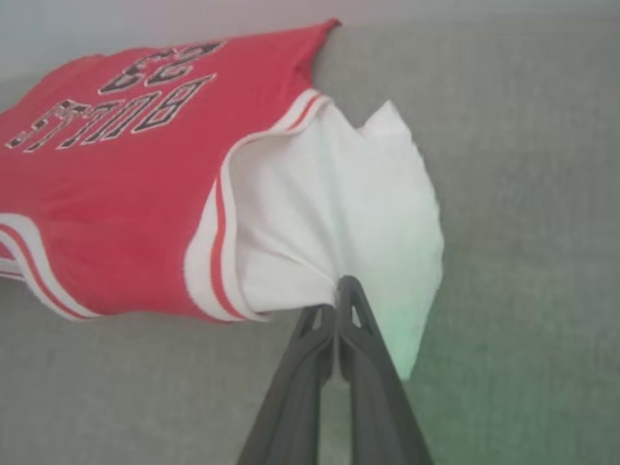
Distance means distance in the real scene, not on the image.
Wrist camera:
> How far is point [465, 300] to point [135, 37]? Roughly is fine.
The distance is about 46 cm.
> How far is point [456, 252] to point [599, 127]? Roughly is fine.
The distance is about 11 cm.
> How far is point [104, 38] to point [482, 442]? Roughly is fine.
The distance is about 55 cm.
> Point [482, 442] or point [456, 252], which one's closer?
That's point [482, 442].
